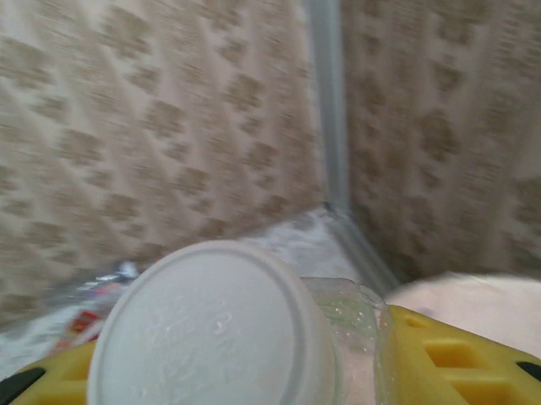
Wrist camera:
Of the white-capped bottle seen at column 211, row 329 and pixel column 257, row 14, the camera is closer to the white-capped bottle seen at column 211, row 329.
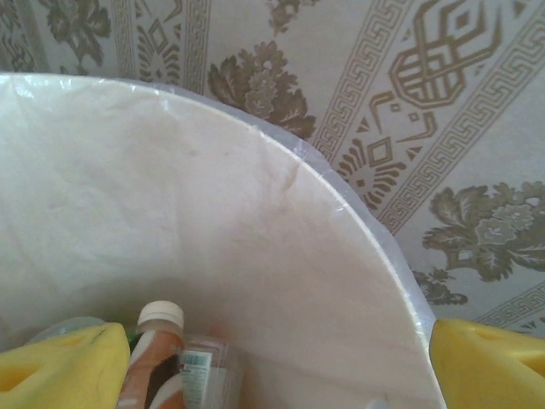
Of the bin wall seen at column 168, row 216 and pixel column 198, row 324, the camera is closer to the bin wall seen at column 168, row 216.
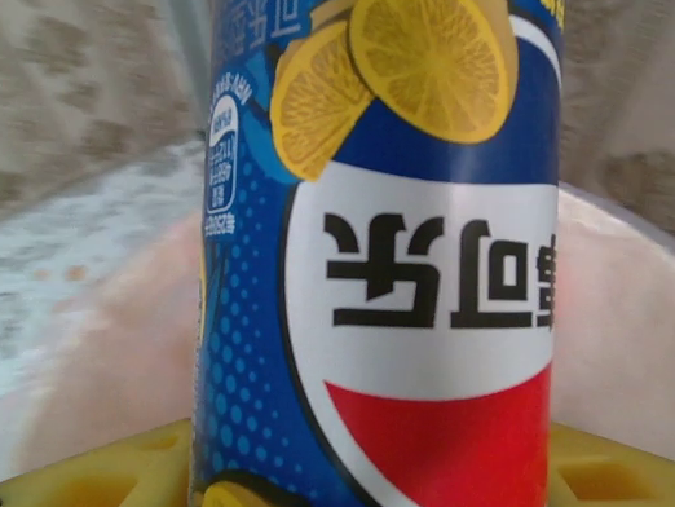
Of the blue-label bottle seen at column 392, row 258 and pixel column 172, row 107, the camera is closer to the blue-label bottle seen at column 392, row 258.
